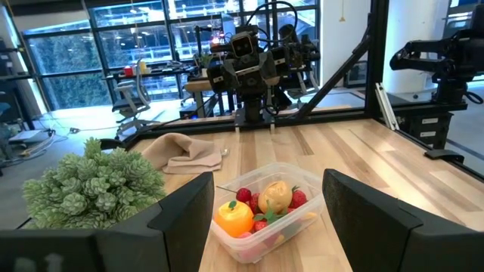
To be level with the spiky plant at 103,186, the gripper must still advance 13.7 cm.
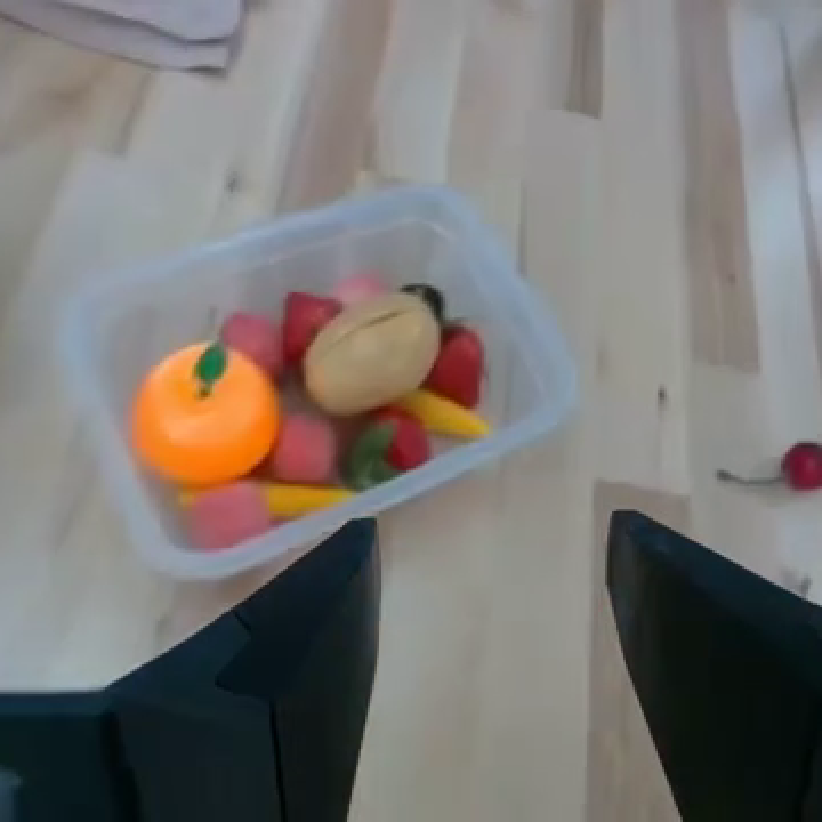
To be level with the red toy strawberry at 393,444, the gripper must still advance 17.1 cm.
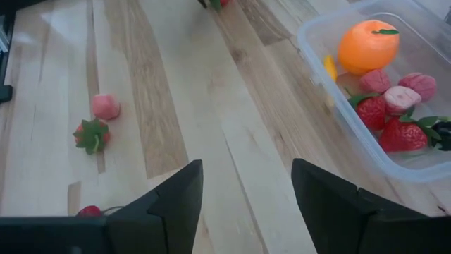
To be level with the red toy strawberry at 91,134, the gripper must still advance 12.5 cm.
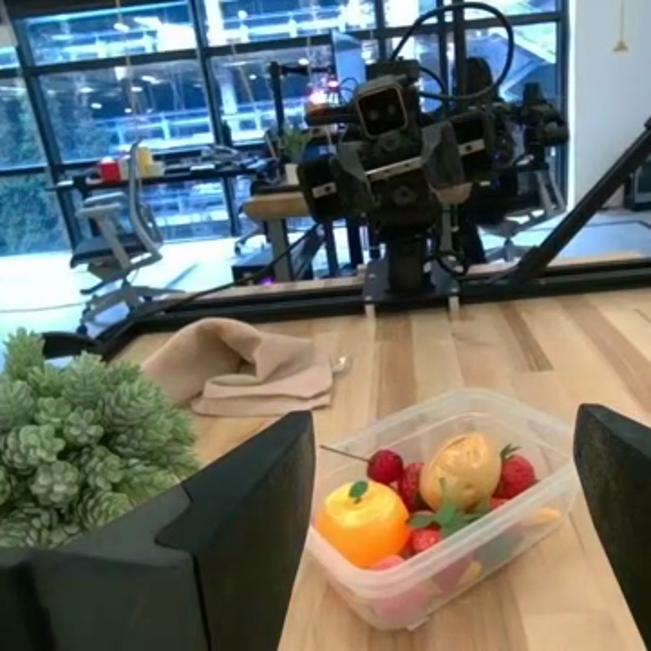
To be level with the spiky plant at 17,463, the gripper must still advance 13.2 cm.
